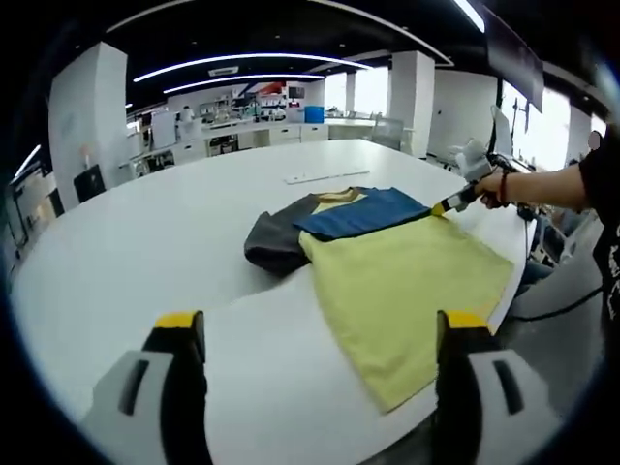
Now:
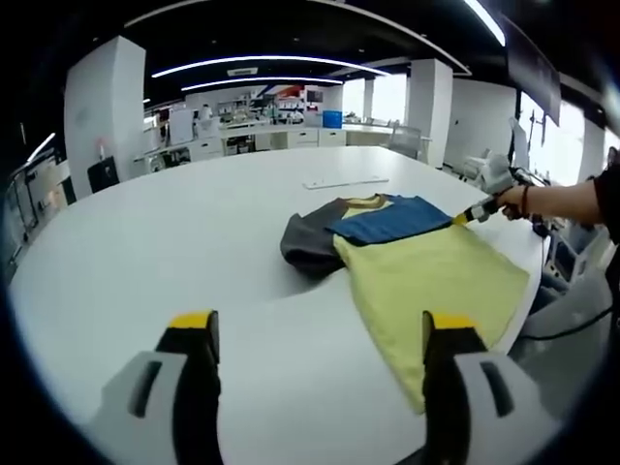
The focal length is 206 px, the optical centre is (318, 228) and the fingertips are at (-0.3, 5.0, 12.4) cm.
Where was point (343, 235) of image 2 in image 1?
[309, 231]
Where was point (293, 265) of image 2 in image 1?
[255, 264]
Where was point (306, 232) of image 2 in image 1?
[272, 230]
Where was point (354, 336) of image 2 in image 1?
[316, 333]
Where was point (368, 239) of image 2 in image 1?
[335, 234]
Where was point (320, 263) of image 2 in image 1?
[282, 260]
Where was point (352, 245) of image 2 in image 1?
[317, 241]
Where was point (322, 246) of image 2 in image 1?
[286, 243]
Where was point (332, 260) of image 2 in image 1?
[295, 256]
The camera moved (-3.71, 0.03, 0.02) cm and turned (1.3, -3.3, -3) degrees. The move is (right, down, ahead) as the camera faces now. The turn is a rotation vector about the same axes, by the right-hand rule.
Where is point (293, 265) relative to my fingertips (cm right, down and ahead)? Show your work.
Match in image 1: (255, 264)
Lens distortion: too large to triangulate
Depth by eye ≈ 26.8 cm
Right of the camera ≈ -3.3 cm
Down from the camera ≈ 5.0 cm
Offset = (right, down, depth) - fingertips = (-3.3, 5.0, 26.8) - (-0.3, 5.0, 12.4) = (-3.0, 0.0, 14.4) cm
Is that point where the fingertips would close? no
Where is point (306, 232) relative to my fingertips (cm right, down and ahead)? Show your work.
Match in image 1: (272, 230)
Lens distortion: small
Corrected for the turn = (272, 230) rotated by (-1.3, 3.3, 3) degrees = (284, 233)
Shift in x = 284 - 306 = -22 px
Pixels from centre = 284 - 318 = -34 px
Depth = (focal length * move right - pixels from centre * move ahead) / shift = (206 * (-3.71) - (-34) * 0.02) / (-22) = (-764.26 - (-0.68)) / (-22) = -763.58 / (-22) = 34.7 cm
Right of the camera = (x - centre x) * depth / focal length = (306 - 318) * 34.7 / 206 = -2.0 cm
Down from the camera = (y - centre y) * depth / focal length = (232 - 228) * 34.7 / 206 = 0.7 cm
Offset = (right, down, depth) - fingertips = (-2.0, 0.7, 34.7) - (-0.3, 5.0, 12.4) = (-1.7, -4.3, 22.3) cm
Is that point where the fingertips would close? no
